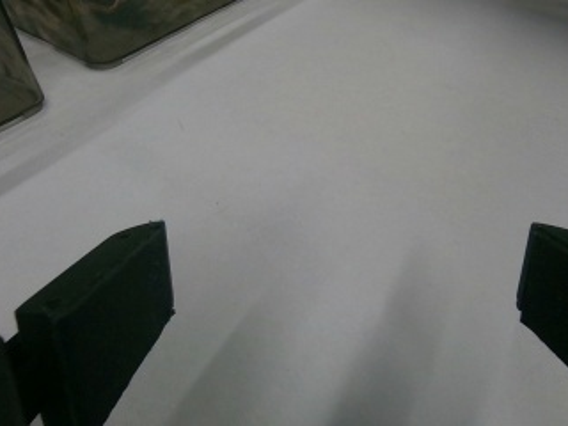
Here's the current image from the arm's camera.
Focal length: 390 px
Between the spot at pixel (320, 371) and the spot at pixel (89, 157), the more distant from the lens is the spot at pixel (89, 157).
Straight-line distance, the spot at pixel (439, 194) to the spot at pixel (89, 157): 157 mm.
Relative to the camera, the spot at pixel (513, 109) sits at a depth of 226 mm.
In this image, the depth of the spot at pixel (439, 194) is roughly 176 mm.
